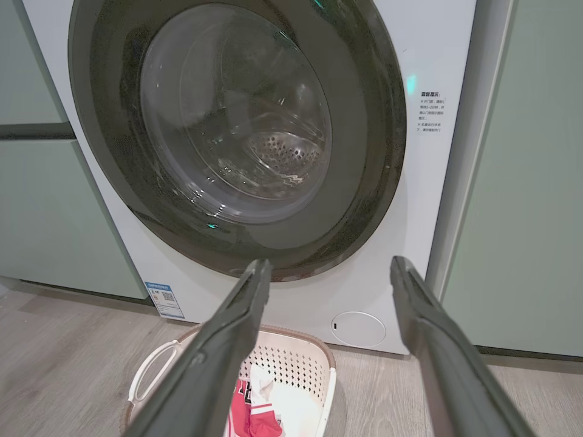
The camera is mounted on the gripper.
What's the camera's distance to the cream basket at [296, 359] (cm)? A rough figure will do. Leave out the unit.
55
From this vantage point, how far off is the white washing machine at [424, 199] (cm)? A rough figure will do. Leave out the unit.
41
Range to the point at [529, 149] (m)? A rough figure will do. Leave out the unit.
0.34
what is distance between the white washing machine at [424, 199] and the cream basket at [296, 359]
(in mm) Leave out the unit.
370
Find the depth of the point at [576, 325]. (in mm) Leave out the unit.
455
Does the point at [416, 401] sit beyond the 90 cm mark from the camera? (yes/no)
no
